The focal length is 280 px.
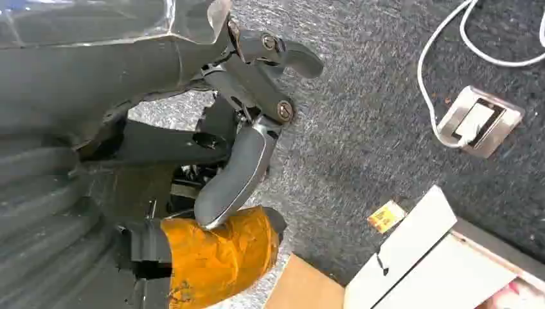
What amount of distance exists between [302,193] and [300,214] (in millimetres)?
64

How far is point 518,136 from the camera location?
1.780 feet

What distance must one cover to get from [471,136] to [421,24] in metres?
0.248

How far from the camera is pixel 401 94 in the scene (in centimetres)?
59.6

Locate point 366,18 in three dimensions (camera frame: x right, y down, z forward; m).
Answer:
(0.188, -0.290, 0.576)

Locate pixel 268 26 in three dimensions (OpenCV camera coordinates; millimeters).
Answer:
(-20, -305, 648)

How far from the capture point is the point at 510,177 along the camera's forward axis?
0.567 m

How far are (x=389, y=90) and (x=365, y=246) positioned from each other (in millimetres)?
408

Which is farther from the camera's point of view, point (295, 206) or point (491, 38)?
point (295, 206)

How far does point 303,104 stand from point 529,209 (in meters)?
0.533

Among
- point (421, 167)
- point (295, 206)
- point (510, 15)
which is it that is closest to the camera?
point (510, 15)

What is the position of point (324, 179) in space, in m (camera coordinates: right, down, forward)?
(0.124, 0.061, 0.717)

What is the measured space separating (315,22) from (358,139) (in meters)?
0.283

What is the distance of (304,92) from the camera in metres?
0.668

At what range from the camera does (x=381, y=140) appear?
638 millimetres

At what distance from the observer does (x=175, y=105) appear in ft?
2.693

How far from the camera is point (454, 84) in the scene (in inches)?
21.89

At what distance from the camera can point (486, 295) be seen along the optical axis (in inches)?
19.46

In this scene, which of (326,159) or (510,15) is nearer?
(510,15)

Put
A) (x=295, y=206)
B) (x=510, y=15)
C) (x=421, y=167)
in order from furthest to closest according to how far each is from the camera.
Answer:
(x=295, y=206) > (x=421, y=167) > (x=510, y=15)

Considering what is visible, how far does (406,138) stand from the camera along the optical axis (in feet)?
2.027

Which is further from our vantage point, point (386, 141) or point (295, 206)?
point (295, 206)

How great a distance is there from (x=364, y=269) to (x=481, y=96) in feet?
1.637
